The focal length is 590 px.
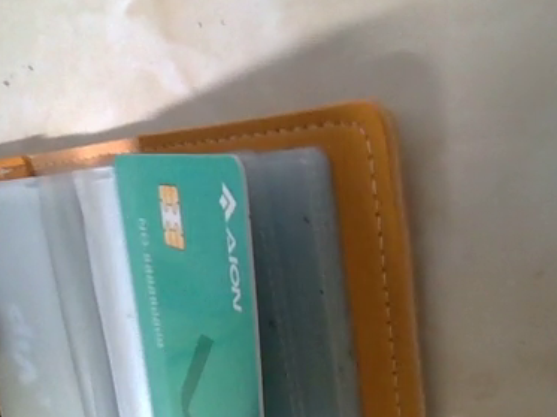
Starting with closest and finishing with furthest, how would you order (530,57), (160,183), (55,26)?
1. (530,57)
2. (160,183)
3. (55,26)

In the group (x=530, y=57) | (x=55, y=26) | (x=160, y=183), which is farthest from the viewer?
(x=55, y=26)

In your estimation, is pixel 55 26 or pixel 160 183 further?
pixel 55 26

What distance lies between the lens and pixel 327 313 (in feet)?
0.322

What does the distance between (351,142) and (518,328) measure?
0.039 meters

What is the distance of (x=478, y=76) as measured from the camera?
0.087 metres

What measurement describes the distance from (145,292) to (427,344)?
0.177 ft

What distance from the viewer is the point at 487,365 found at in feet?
0.302

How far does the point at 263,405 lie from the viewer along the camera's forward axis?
93 millimetres

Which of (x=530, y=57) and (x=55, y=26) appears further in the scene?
(x=55, y=26)

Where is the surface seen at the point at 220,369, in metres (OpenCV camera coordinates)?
(-0.010, 0.028, 0.100)

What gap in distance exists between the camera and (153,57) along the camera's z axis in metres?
0.125

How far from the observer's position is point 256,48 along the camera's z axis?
0.109 metres

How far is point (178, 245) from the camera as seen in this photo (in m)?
0.103

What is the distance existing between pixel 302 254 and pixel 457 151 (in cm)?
2.9

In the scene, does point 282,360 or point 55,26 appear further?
point 55,26

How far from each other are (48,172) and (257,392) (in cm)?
9.2

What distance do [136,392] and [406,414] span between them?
0.060 m

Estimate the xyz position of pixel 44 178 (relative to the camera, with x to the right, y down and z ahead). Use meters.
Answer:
(-0.055, -0.007, 0.137)

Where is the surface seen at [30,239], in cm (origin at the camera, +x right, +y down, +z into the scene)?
(-6.1, 0.8, 14.3)

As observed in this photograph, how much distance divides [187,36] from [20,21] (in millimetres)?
59

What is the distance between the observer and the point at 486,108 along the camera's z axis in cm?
8.7

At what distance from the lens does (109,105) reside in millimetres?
135
